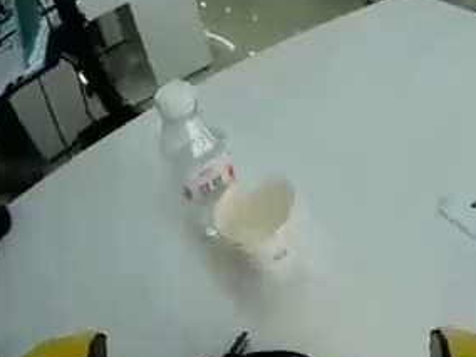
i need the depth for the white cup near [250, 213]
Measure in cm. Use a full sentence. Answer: Measured from the camera, the white cup near [250, 213] is 30 centimeters away.
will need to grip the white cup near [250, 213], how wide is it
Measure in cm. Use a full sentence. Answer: The estimated width of the white cup near [250, 213] is 6 centimeters.
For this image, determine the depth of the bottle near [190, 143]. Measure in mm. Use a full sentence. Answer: The estimated depth of the bottle near [190, 143] from the camera is 294 millimeters.
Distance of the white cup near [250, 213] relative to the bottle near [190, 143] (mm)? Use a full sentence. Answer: The real-world distance between the bottle near [190, 143] and the white cup near [250, 213] is approximately 79 millimeters.
